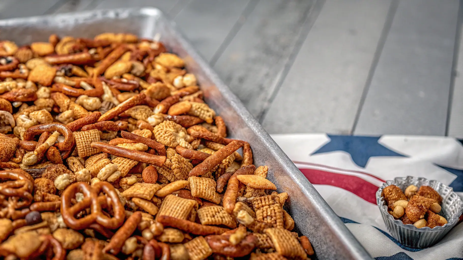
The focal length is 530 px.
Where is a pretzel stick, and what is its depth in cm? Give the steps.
Position in the image: (129, 153)
Opposite edges: (90, 144), (163, 162)
Apparent span = √((163 − 90)² + (162 − 144)²) = 75 px
Actual span ≈ 5.1 cm
Depth = focal length × actual span / apparent span = 530 × 5.1 / 75 = 36.0 cm
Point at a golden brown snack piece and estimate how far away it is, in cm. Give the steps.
Position in the image: (417, 207)
Opposite edges: (408, 217), (427, 198)
Apparent span = √((427 − 408)² + (217 − 198)²) = 27 px
Actual span ≈ 1.9 cm
Depth = focal length × actual span / apparent span = 530 × 1.9 / 27 = 37.3 cm
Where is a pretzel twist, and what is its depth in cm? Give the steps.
Position in the image: (93, 205)
Opposite edges: (61, 203), (123, 209)
Apparent span = √((123 − 61)² + (209 − 203)²) = 62 px
Actual span ≈ 3.7 cm
Depth = focal length × actual span / apparent span = 530 × 3.7 / 62 = 31.6 cm
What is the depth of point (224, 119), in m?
0.434
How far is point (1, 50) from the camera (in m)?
0.475
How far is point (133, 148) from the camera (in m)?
0.366
